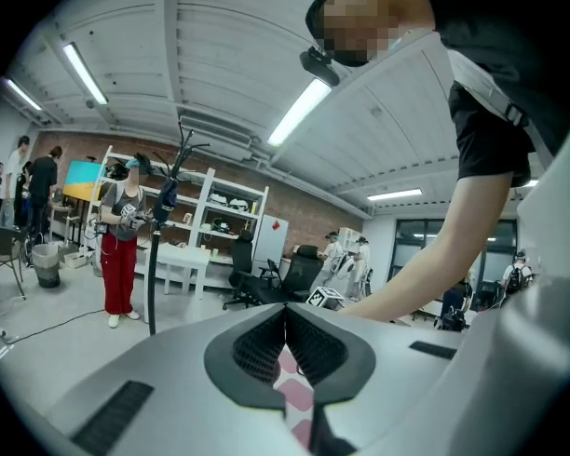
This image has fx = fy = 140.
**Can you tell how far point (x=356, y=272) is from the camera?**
~3.34 m.

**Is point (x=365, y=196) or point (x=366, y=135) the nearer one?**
Point (x=366, y=135).

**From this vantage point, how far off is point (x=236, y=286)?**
~1.79 m.

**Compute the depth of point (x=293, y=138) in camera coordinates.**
~2.01 m.

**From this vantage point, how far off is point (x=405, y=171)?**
~2.09 m.

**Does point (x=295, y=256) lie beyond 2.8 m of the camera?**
No.

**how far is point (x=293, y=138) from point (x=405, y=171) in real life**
~2.18 m.

